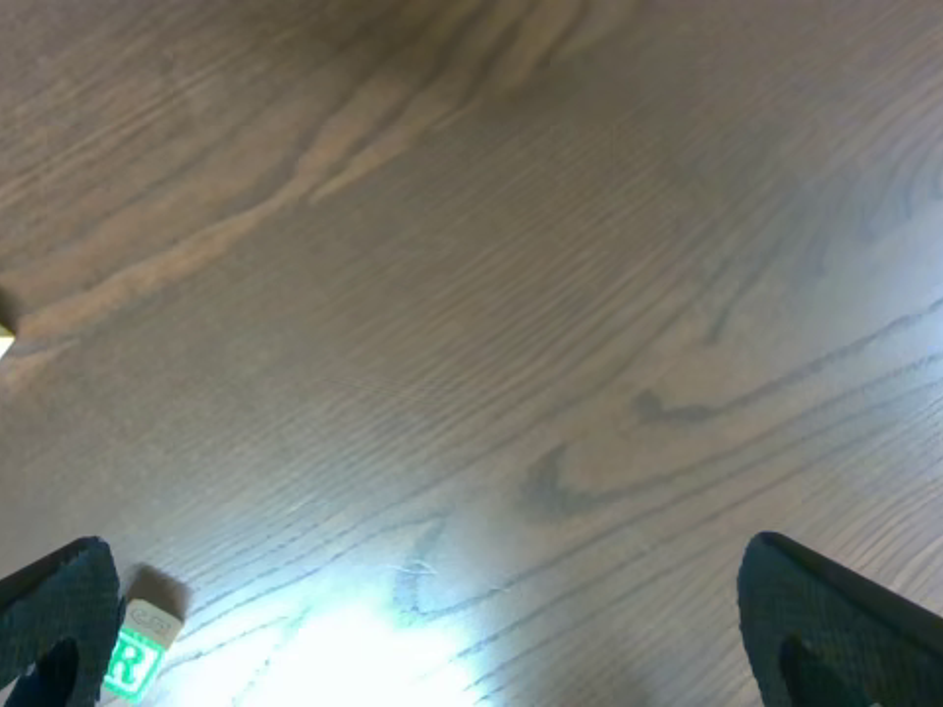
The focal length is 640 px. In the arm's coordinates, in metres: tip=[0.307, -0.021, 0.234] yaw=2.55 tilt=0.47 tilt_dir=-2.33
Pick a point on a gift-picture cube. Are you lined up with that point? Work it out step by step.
Gift-picture cube: at (152, 627)
Spot straight below the gripper: (382, 433)
Error right in the picture ≈ -0.112 m
Error up in the picture ≈ -0.093 m
Picture right, in the arm's axes = (cos(yaw), sin(yaw)) = (cos(2.55), sin(2.55)) = (-0.830, 0.558)
Picture up, in the arm's axes = (-sin(yaw), cos(yaw)) = (-0.558, -0.830)
Move = error right × picture right + error up × picture up = -0.112 × (-0.830, 0.558) + (-0.093) × (-0.558, -0.830) = (0.145, 0.015) m
New position = tip + move = (0.307, -0.021) + (0.145, 0.015) = (0.452, -0.006) m
Distance to move = √(0.145² + 0.015²) = 0.146 m
Lined up (within 0.02 m)? 0.146 ≥ 0.02, so no
